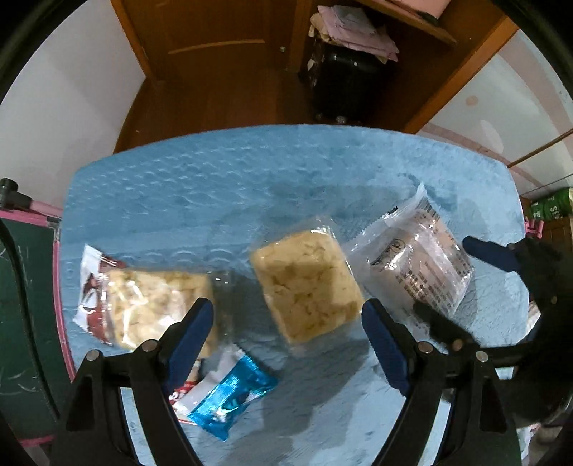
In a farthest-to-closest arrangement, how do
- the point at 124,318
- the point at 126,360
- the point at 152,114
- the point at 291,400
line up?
the point at 152,114 > the point at 291,400 > the point at 124,318 > the point at 126,360

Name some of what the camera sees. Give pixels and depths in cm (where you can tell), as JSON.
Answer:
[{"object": "blue cloth-covered table", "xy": [250, 171], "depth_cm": 17.4}, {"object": "black suitcase", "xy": [343, 78], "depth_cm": 63.8}, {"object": "wooden door", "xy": [215, 43]}, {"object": "small blue foil pack", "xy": [229, 394], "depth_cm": 13.3}]

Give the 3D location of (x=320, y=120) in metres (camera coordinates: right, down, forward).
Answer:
(0.172, -0.587, 0.930)

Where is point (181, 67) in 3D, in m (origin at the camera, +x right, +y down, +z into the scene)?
(-0.592, -1.003, 0.847)

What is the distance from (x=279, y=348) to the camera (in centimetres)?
15.8

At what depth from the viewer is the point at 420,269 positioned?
14.0 centimetres

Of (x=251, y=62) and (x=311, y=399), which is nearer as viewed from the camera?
(x=311, y=399)

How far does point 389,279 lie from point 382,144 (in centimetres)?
13.3

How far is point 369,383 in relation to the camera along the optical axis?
159mm

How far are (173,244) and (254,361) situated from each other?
0.11 m

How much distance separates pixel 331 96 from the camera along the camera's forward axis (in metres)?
0.76

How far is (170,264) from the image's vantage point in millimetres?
159

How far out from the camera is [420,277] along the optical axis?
140mm

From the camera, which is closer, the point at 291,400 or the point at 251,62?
the point at 291,400

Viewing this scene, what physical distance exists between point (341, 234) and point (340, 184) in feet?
0.14

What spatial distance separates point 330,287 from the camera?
136mm

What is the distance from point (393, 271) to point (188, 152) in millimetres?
195

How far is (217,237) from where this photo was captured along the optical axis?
165mm
